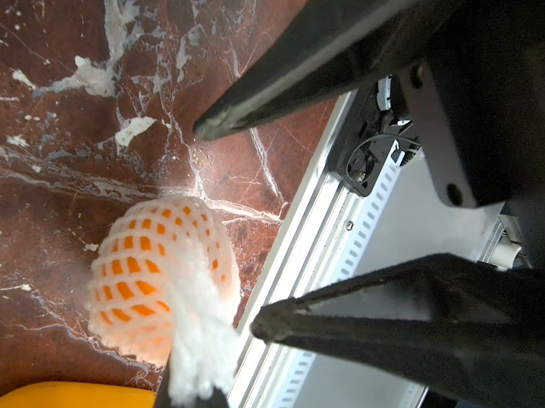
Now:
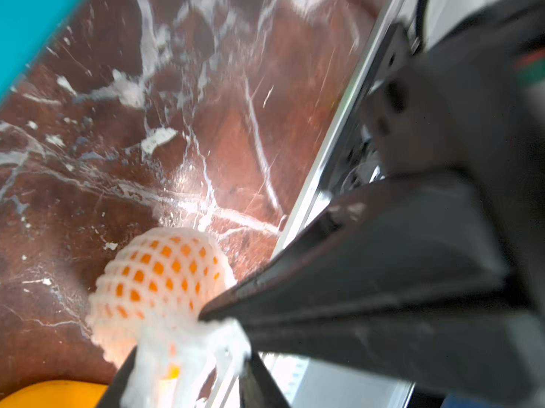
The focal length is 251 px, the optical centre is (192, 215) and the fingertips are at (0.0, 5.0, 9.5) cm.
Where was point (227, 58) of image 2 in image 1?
[210, 29]
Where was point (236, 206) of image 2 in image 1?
[229, 196]
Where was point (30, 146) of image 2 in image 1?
out of view
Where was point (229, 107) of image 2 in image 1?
[215, 86]
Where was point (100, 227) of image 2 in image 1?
[78, 229]
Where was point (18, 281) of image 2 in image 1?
out of view
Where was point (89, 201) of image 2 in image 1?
[62, 203]
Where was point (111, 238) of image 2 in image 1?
[90, 239]
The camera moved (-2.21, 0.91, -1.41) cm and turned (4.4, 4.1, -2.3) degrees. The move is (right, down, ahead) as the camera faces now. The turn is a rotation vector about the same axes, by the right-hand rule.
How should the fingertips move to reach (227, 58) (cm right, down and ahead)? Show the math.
Same point in image 1: (210, 29)
Lens distortion: small
With the camera's turn undone = (210, 29) rotated by (-4.4, -4.1, 2.3) degrees = (198, 58)
Parallax in x = 198 − 227 = -29 px
Pixels from centre = 198 − 192 = 6 px
Depth = (focal length × move right − pixels from centre × move ahead) ÷ parallax = (251 × (-2.21) − 6 × (-1.41)) ÷ (-29) = (-554.71 − (-8.46)) ÷ (-29) = -546.25 ÷ (-29) = 18.8 cm
Right of the camera ≈ 2.6 cm
Down from the camera ≈ -11.1 cm
Offset = (right, down, depth) − fingertips = (2.6, -11.1, 18.8) − (0.0, 5.0, 9.5) = (2.6, -16.1, 9.3) cm
Would closing now pinch that exact spot? no
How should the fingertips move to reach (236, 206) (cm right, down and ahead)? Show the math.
Same point in image 1: (229, 196)
Lens distortion: small
With the camera's turn undone = (229, 196) rotated by (-4.4, -4.1, 2.3) degrees = (211, 217)
Parallax in x = 211 − 236 = -25 px
Pixels from centre = 211 − 192 = 19 px
Depth = (focal length × move right − pixels from centre × move ahead) ÷ parallax = (251 × (-2.21) − 19 × (-1.41)) ÷ (-25) = (-554.71 − (-26.79)) ÷ (-25) = -527.92 ÷ (-25) = 21.1 cm
Right of the camera = (x − centre x) × depth ÷ focal length = (236 − 192) × 21.1 ÷ 251 = 3.7 cm
Down from the camera = (y − centre y) × depth ÷ focal length = (206 − 215) × 21.1 ÷ 251 = -0.8 cm
Offset = (right, down, depth) − fingertips = (3.7, -0.8, 21.1) − (0.0, 5.0, 9.5) = (3.7, -5.8, 11.6) cm
Would closing now pinch that exact spot? no
